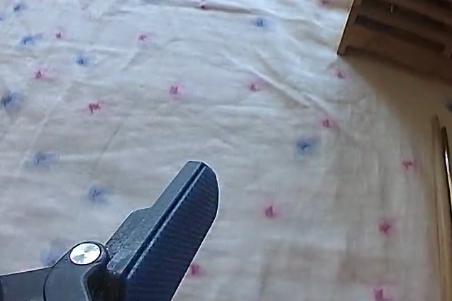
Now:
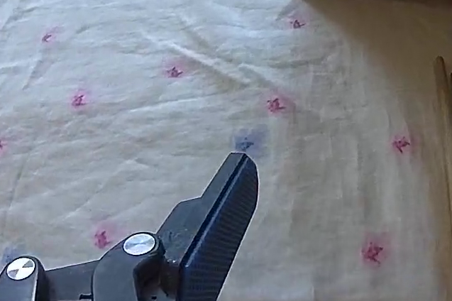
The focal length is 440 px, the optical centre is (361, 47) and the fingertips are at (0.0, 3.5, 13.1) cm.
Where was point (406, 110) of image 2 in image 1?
[412, 144]
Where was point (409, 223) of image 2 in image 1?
[410, 213]
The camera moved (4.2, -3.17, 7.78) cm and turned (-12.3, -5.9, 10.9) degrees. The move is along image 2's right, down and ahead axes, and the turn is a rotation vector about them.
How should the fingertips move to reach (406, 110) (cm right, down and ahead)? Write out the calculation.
Same point in image 1: (412, 144)
Lens distortion: small
Corrected for the turn = (412, 144) rotated by (12.3, 5.9, -10.9) degrees = (466, 34)
Disparity in y = 34 − 110 = -76 px
Pixels from centre = 34 − 47 = -13 px
Depth = (focal length × move down − pixels from centre × move ahead) ÷ disparity = (440 × (-3.17) − (-13) × 7.78) ÷ (-76) = (-1394.8 − (-101.14)) ÷ (-76) = -1293.66 ÷ (-76) = 17.0 cm
Right of the camera = (x − centre x) × depth ÷ focal length = (406 − 361) × 17.0 ÷ 440 = 1.7 cm
Down from the camera = (y − centre y) × depth ÷ focal length = (110 − 47) × 17.0 ÷ 440 = 2.4 cm
From the fingertips = (right, down, depth) − fingertips = (1.7, 2.4, 17.0) − (0.0, 3.5, 13.1) = (1.7, -1.1, 3.9) cm
Between the fingers? no
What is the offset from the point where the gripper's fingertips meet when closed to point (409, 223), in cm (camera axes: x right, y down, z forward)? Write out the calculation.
Same point in image 1: (410, 213)
Lens distortion: noticeable, but triangulation still works here
Corrected for the turn = (410, 213) rotated by (12.3, 5.9, -10.9) degrees = (474, 99)
Disparity in y = 99 − 223 = -124 px
Pixels from centre = 99 − 47 = 52 px
Depth = (focal length × move down − pixels from centre × move ahead) ÷ disparity = (440 × (-3.17) − 52 × 7.78) ÷ (-124) = (-1394.8 − 404.56) ÷ (-124) = -1799.36 ÷ (-124) = 14.5 cm
Right of the camera ≈ 1.7 cm
Down from the camera ≈ 6.2 cm
From the fingertips = (right, down, depth) − fingertips = (1.7, 6.2, 14.5) − (0.0, 3.5, 13.1) = (1.7, 2.7, 1.4) cm
Between the fingers? no
